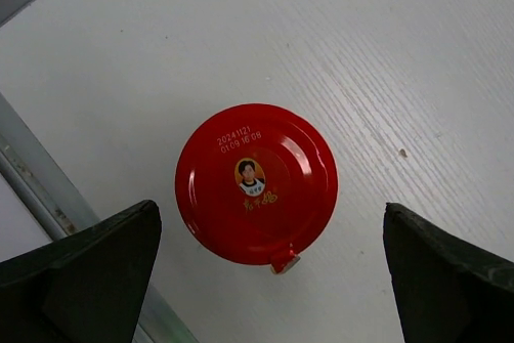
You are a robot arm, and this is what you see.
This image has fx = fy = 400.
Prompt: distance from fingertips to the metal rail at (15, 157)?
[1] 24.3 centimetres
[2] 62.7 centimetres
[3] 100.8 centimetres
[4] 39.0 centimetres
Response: 1

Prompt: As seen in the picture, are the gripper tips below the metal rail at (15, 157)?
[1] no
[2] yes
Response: 2

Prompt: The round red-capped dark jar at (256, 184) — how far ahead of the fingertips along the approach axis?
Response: 1.3 centimetres

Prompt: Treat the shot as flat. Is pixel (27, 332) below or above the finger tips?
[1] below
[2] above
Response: 1

